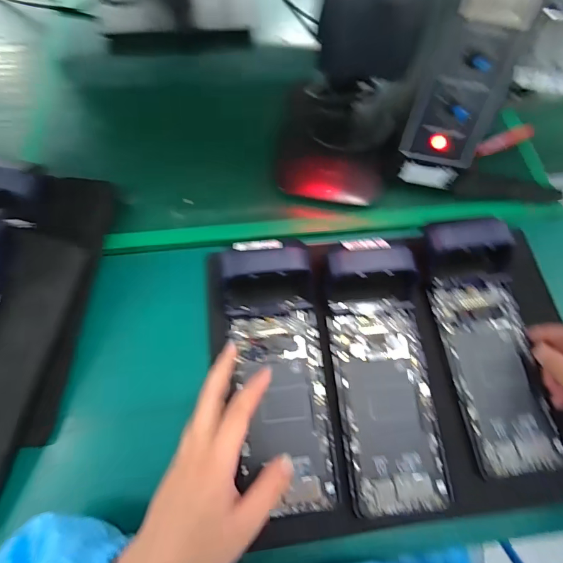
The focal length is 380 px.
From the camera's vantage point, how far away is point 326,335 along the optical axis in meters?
0.354

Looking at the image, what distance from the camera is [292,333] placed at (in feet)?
1.155

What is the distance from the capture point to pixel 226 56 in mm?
521

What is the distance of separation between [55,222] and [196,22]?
408 mm

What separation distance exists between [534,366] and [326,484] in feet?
0.693

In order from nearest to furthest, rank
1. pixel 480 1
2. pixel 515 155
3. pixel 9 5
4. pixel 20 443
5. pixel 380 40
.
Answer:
pixel 380 40 → pixel 480 1 → pixel 20 443 → pixel 515 155 → pixel 9 5

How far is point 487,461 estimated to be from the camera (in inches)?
12.99

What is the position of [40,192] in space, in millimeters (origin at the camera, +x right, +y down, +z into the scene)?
(-227, -86, 346)

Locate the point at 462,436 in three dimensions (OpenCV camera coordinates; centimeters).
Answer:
(15.5, 12.9, 34.0)

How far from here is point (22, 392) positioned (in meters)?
0.317

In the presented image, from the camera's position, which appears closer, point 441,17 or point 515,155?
point 441,17

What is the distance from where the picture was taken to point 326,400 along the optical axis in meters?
0.338

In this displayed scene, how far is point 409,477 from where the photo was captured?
323 millimetres

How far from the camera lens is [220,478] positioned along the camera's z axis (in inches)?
10.04

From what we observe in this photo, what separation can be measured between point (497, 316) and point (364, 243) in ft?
0.472

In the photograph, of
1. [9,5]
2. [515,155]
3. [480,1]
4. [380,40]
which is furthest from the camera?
[9,5]

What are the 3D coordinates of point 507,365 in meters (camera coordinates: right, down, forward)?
(0.205, 0.073, 0.351)

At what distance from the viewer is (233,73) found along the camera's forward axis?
527 millimetres

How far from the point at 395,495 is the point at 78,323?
1.013 ft

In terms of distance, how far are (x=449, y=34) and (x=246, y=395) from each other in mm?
325

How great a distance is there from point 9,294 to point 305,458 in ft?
0.923

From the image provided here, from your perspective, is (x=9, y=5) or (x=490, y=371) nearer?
(x=490, y=371)

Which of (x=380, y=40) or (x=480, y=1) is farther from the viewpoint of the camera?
(x=480, y=1)
